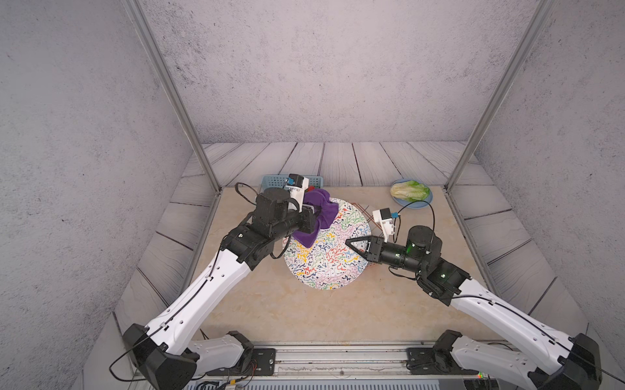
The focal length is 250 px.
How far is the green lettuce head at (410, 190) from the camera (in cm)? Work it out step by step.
Edges: (391, 185), (428, 195)
Real size ≈ 17.6 cm
Size in the image = √((428 - 391)² + (195 - 185)²) = 38 px
Distance from the camera = focal length · real size / size in the image = 250 · 17.6 / 38 = 115.8 cm
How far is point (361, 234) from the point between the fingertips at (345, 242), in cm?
4.8
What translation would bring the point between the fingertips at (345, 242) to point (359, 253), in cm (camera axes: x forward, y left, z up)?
-3.5, -3.2, -2.4
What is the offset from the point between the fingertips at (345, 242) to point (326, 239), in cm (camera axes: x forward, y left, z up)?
1.9, 5.1, 0.5
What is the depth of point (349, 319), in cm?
83.3
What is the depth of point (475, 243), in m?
1.075
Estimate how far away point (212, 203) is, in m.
1.238
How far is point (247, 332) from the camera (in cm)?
81.4
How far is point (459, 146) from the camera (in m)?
1.096
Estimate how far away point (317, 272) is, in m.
0.671
